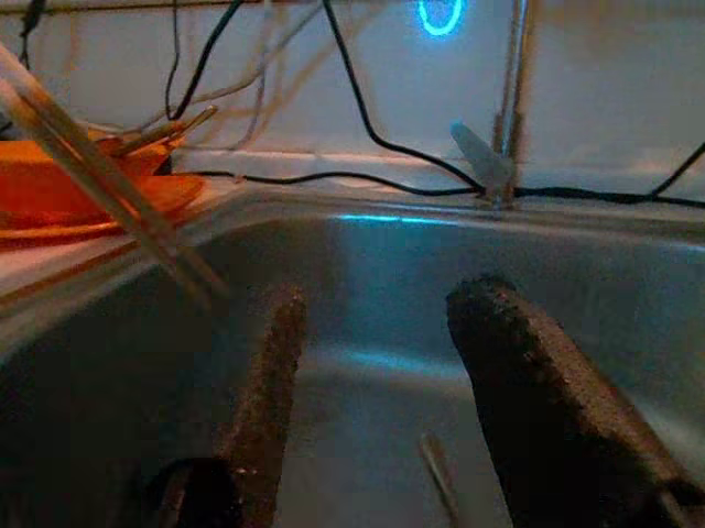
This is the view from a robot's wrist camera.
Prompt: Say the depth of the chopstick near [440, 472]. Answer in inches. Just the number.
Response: 14.1

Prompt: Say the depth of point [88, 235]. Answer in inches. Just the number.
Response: 13.5

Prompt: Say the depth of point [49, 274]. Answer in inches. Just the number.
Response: 11.0

